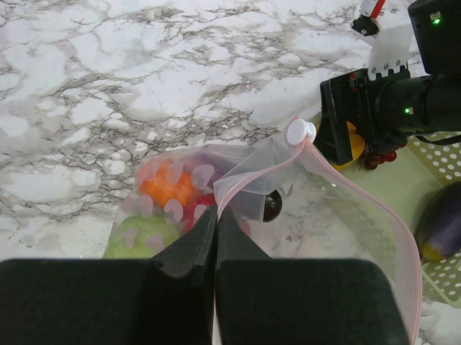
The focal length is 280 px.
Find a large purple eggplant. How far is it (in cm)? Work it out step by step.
Pixel: (437, 235)
Edges: (437, 192), (437, 260)
Size in pixels = 260 - 192 = 68 px
True size: about 10.5 cm
Depth = focal length * true size / size in pixels = 280 * 10.5 / 68 = 43.2 cm
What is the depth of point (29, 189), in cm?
37.0
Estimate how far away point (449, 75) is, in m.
0.246
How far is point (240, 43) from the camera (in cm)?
49.9
